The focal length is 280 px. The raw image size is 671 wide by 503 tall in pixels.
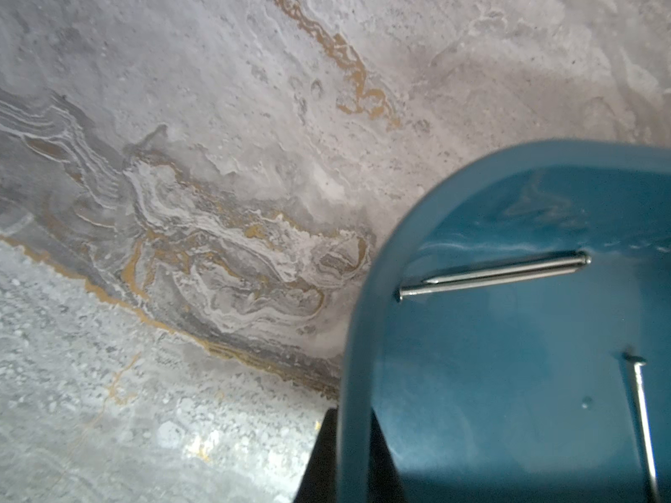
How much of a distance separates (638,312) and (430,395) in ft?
0.334

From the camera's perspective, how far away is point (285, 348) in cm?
11.7

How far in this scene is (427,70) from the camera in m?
0.120

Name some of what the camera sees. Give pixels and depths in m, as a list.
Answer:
- single nail (642, 418): 0.120 m

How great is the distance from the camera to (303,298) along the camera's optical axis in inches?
4.62

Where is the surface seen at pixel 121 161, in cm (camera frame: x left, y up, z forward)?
(8.2, 3.2, 11.3)

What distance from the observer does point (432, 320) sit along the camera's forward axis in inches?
4.46

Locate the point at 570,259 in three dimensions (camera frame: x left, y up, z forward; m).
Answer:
(-0.101, -0.003, 0.115)

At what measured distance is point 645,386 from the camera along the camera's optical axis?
4.71 inches

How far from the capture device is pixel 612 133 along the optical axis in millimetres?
125

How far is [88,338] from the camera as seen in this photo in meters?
0.113

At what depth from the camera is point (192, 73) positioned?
0.115 metres

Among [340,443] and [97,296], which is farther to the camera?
[97,296]

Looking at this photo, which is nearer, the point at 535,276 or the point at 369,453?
the point at 369,453

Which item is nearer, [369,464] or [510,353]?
[369,464]

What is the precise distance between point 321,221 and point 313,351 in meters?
0.051

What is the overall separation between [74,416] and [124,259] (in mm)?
59

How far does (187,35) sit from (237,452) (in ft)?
0.516
